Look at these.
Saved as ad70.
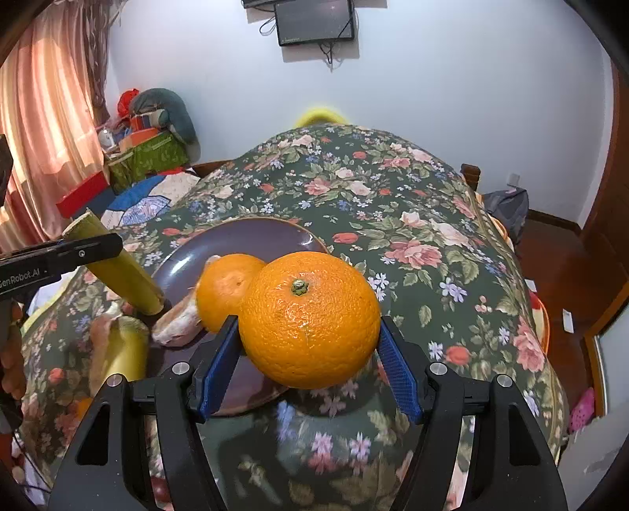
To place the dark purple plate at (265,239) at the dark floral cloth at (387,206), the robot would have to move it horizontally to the right in the image.
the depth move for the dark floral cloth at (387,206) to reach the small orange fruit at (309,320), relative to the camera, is closer
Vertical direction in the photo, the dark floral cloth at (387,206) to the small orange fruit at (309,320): down.
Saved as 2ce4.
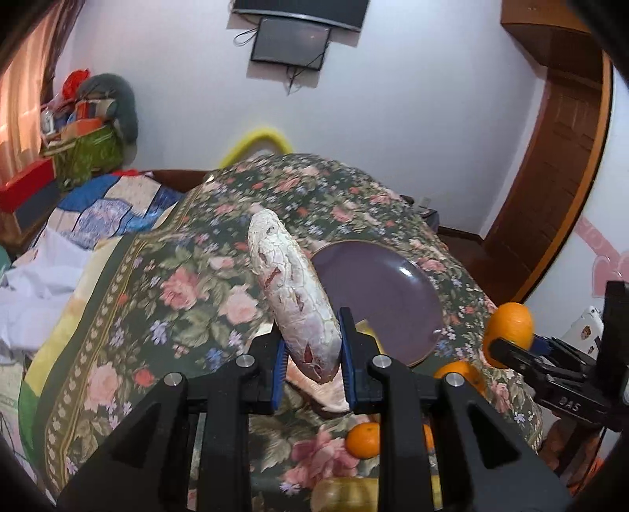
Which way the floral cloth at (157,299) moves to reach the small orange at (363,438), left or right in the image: right.
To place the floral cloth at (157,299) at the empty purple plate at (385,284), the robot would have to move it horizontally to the right in the image.
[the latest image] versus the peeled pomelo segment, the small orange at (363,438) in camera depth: farther
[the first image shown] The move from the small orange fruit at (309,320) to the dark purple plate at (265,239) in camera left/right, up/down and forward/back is 0.04m left, 0.04m up and 0.15m forward.
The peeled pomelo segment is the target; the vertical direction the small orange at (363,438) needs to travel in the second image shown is up.
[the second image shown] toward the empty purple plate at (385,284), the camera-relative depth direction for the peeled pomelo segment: farther
